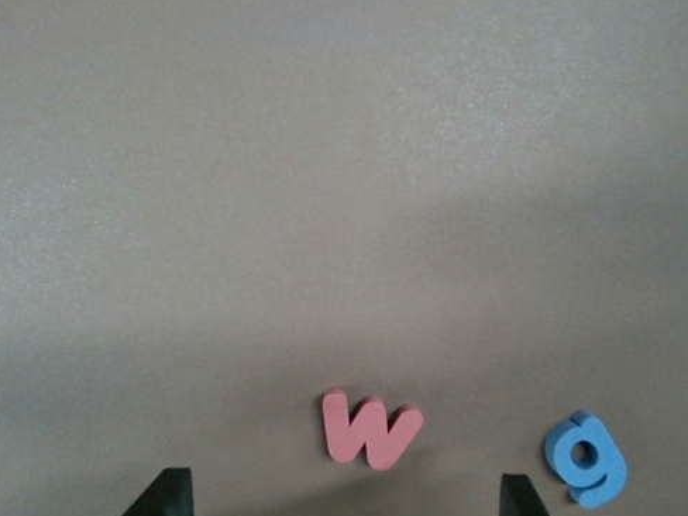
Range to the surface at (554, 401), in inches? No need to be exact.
8
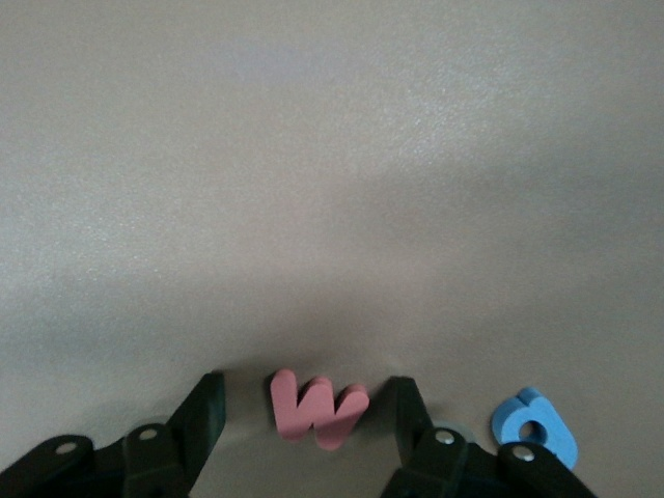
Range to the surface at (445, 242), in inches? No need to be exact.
6
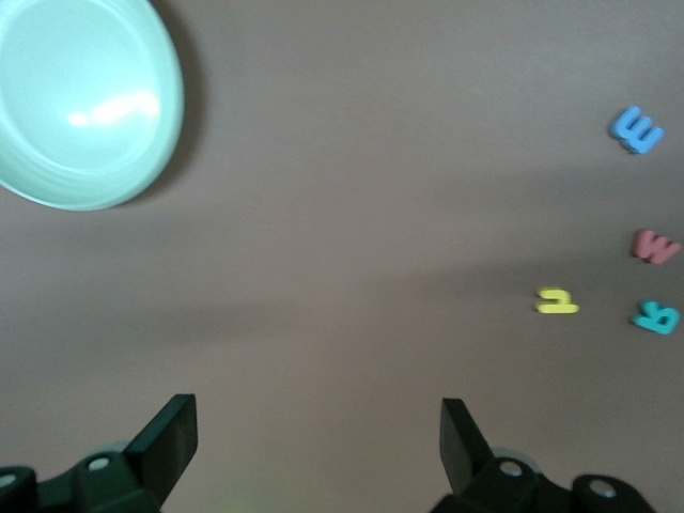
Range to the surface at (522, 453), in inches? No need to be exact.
17
